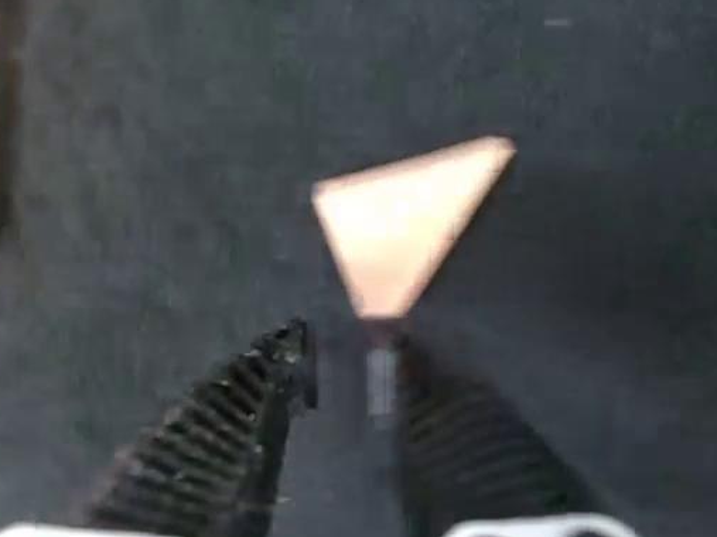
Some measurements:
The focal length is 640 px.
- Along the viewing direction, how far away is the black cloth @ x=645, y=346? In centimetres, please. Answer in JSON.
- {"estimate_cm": 13.8}
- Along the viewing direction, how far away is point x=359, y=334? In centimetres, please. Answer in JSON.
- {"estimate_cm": 13.9}
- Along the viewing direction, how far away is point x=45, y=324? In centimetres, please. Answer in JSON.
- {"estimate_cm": 14.1}
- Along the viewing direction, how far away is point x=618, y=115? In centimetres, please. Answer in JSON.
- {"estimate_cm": 11.6}
